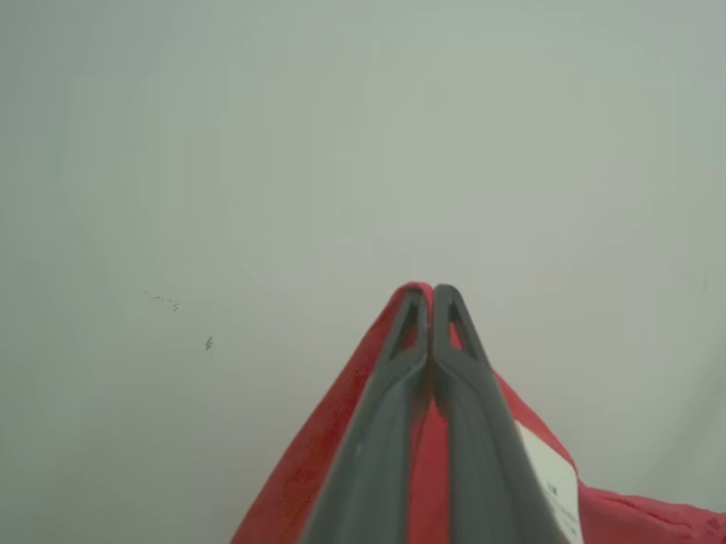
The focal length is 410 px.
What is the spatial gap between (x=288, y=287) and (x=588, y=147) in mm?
258

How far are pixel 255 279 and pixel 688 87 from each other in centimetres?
39.0

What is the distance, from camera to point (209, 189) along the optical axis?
25.3 cm

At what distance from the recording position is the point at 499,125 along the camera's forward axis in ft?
0.94

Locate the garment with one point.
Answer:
(308,478)

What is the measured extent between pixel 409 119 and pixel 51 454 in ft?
1.00

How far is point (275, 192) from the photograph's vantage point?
26.3cm

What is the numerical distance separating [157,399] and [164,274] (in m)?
0.08

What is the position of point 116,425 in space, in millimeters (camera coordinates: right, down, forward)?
(-151, 96, 266)

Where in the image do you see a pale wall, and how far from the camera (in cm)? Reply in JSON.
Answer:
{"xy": [308, 137], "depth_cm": 26.1}

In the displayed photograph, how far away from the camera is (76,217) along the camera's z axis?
9.28 inches

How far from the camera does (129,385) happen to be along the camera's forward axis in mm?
263

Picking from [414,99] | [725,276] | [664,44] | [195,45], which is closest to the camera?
[195,45]

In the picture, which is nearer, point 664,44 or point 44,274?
point 44,274

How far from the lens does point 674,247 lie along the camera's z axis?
34.9 cm

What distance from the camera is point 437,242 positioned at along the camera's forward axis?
0.983 ft

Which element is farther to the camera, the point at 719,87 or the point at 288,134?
the point at 719,87

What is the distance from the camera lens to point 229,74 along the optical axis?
9.57 inches

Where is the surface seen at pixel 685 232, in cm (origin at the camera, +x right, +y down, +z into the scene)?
(31.2, -3.9, 34.7)
